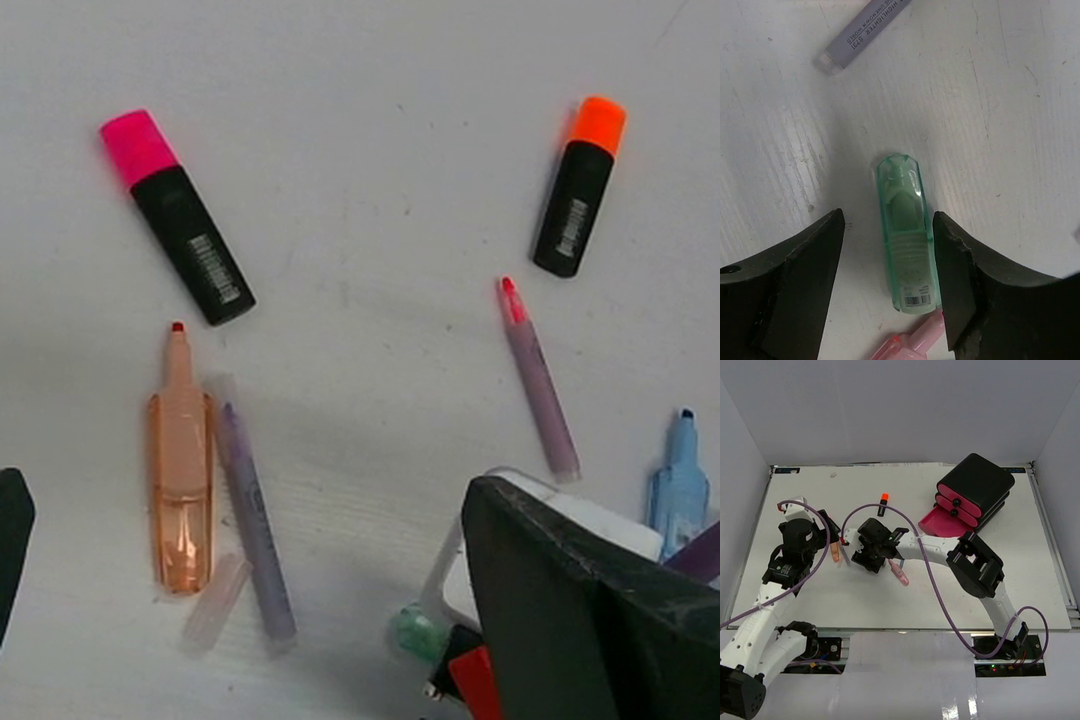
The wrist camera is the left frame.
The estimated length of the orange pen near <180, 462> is twelve centimetres.
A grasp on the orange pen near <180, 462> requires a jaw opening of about three centimetres.
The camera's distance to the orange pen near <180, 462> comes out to thirty-three centimetres.
